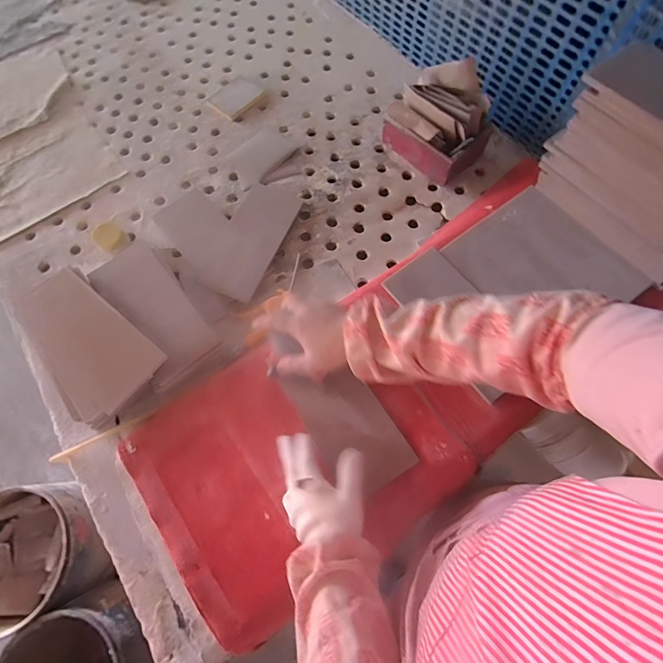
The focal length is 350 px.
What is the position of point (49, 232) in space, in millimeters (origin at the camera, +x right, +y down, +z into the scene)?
(-634, -222, 776)

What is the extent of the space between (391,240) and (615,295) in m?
0.401

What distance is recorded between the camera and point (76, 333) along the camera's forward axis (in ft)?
1.929

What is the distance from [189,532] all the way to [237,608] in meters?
0.123

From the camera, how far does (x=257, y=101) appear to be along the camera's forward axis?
2.868ft

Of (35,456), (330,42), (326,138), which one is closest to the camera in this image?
(326,138)

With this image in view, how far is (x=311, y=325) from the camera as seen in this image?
44.4 cm

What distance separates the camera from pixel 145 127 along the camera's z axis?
86.8cm

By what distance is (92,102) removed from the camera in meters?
0.898

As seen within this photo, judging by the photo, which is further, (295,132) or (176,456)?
(295,132)

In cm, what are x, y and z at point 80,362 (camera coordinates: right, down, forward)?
(-42.0, 5.2, 57.7)

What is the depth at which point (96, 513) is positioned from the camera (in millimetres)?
578

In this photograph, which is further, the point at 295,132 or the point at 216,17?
the point at 216,17

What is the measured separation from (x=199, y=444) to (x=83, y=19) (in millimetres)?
1306

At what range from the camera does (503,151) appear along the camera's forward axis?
0.778 meters

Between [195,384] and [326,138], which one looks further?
[326,138]

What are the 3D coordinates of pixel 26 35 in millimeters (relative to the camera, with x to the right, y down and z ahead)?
(-893, -867, 1010)

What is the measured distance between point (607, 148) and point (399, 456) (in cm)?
57.1

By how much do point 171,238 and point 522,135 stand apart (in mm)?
794

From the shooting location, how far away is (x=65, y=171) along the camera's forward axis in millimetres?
825

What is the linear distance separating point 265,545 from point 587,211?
77.0 cm

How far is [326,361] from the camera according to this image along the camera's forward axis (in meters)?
0.435

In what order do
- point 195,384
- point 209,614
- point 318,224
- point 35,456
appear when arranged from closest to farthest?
point 209,614, point 195,384, point 318,224, point 35,456
